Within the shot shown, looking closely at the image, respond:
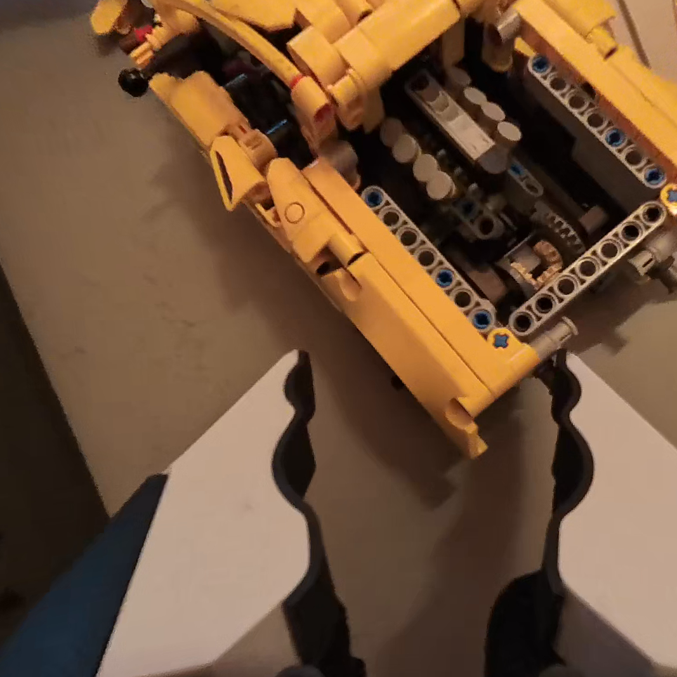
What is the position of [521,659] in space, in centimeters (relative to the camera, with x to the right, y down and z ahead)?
(6.0, 10.6, 14.5)

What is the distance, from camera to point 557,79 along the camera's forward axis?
0.15 metres

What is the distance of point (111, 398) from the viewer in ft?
0.68

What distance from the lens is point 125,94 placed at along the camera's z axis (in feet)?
0.80

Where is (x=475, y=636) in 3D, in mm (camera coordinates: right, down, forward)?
(46, 100, 151)

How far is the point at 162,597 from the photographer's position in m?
0.07

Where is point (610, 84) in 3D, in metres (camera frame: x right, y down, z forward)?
(0.078, -0.070, 0.142)

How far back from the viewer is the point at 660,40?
169mm

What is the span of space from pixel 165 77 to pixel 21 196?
0.09 m

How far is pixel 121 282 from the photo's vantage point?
8.68 inches

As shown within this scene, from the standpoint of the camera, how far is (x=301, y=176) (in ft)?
0.52

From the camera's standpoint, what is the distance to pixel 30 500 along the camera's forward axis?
0.19 metres

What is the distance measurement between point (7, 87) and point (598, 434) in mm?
272

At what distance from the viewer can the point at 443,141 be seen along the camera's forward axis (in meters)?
0.16
